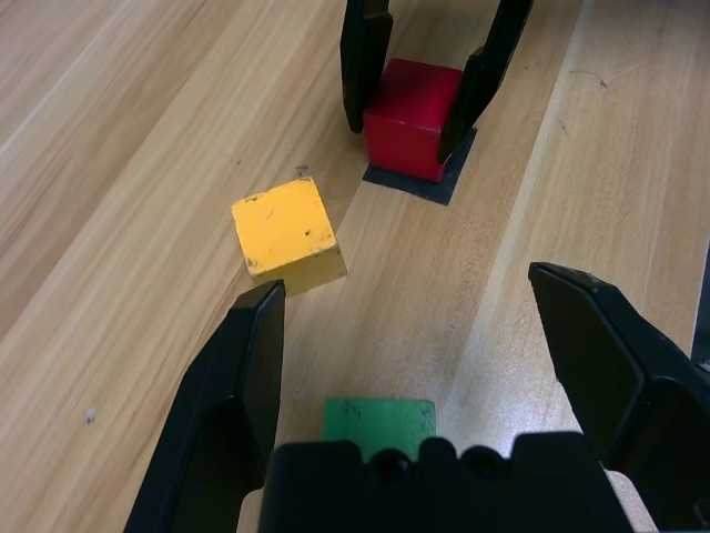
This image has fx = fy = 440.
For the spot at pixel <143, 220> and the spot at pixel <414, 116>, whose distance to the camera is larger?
spot at pixel <143, 220>

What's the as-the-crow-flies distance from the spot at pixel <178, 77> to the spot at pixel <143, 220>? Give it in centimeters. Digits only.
10.5

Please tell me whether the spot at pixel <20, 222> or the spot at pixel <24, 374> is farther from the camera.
spot at pixel <20, 222>

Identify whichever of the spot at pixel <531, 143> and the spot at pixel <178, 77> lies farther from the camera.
spot at pixel <178, 77>

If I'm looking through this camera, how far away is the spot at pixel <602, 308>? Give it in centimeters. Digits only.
8.9

